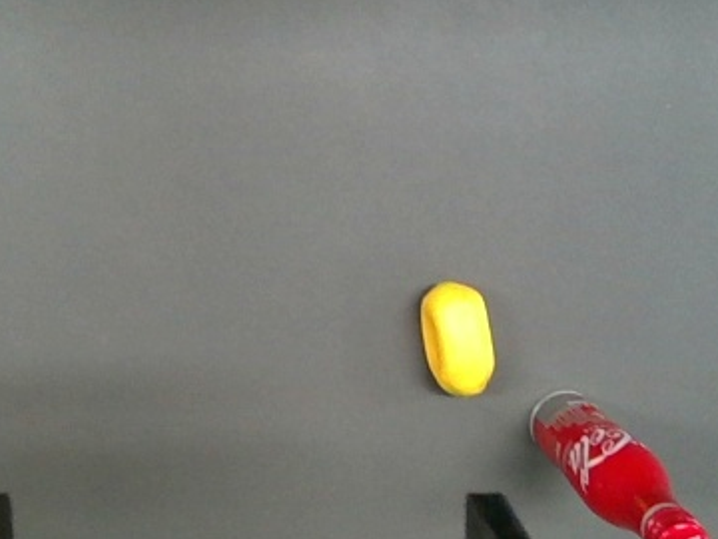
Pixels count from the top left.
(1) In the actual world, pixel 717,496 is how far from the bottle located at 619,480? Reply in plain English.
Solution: Straight line: 205 mm.
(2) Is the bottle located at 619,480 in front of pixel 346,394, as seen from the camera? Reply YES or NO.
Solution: YES
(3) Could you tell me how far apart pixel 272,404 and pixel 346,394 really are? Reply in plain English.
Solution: Just about 56 mm.
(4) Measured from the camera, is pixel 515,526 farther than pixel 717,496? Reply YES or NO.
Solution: NO
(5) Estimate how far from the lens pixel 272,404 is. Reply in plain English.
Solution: It's 576 mm away.
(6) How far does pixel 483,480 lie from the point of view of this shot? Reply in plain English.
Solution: About 601 mm.
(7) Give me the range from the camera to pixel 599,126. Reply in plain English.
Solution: Looks like 574 mm.
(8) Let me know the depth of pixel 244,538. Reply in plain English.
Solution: 587 mm, roughly.
